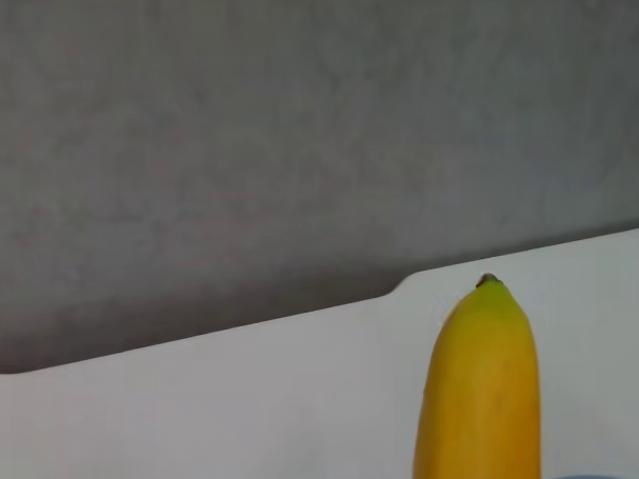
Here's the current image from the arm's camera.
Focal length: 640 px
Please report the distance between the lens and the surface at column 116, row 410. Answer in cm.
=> 45.4 cm
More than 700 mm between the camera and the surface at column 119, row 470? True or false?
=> false
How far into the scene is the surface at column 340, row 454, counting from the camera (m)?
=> 0.435 m
